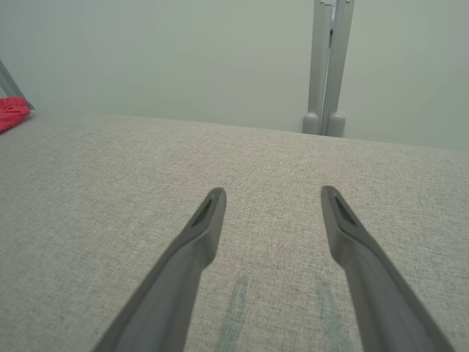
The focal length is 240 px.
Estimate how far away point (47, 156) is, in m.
0.265
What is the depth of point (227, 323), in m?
0.127
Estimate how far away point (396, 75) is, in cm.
46.1
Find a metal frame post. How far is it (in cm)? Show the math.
Location: (321, 73)
Endpoints: (310, 65), (344, 68)
Size in the image = √((344 - 310)² + (68 - 65)²) = 34 px
Actual size ≈ 7.1 cm
Distance from the camera = focal length · actual size / size in the image = 240 · 7.1 / 34 = 50.1 cm
